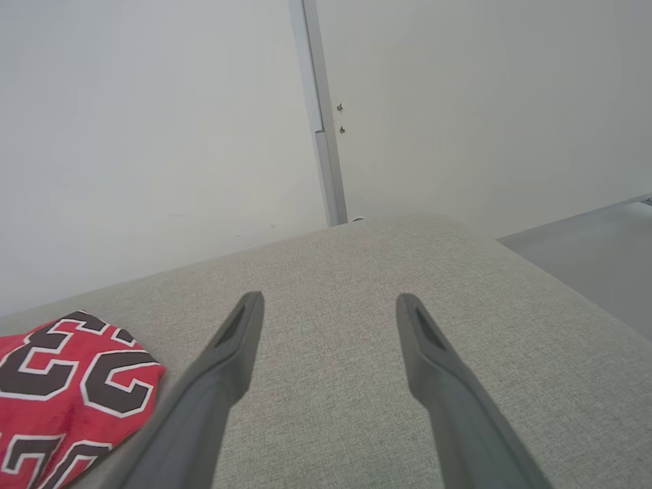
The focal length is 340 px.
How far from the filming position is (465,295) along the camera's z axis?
298 millimetres

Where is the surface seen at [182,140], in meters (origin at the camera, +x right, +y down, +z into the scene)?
(-0.217, -0.157, 0.502)

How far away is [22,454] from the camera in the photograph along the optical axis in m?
0.17

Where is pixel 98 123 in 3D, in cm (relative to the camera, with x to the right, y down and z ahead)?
(-31.8, -16.9, 45.8)

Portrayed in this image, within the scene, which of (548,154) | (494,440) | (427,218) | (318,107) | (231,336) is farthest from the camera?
(548,154)

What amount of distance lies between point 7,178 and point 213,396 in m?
0.58

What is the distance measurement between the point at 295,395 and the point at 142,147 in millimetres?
437

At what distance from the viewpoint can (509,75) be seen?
2.145 ft

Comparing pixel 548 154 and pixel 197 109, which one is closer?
pixel 197 109

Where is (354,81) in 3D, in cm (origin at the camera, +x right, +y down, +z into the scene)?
(4.7, -27.7, 56.6)

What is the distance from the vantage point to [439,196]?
0.72 meters

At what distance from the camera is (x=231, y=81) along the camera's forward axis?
0.49m

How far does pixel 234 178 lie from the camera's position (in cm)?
55.0

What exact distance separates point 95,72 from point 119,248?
0.854 feet

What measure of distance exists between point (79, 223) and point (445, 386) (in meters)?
0.59

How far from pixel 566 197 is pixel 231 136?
0.83m

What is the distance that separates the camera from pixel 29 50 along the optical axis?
0.40 metres

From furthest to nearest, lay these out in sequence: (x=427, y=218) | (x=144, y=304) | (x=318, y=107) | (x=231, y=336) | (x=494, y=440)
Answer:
1. (x=318, y=107)
2. (x=427, y=218)
3. (x=144, y=304)
4. (x=231, y=336)
5. (x=494, y=440)

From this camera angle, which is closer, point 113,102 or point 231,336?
point 231,336

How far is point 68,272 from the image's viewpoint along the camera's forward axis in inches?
20.74

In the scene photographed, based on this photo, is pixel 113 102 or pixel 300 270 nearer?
pixel 300 270

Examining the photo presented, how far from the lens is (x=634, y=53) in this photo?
72.7cm
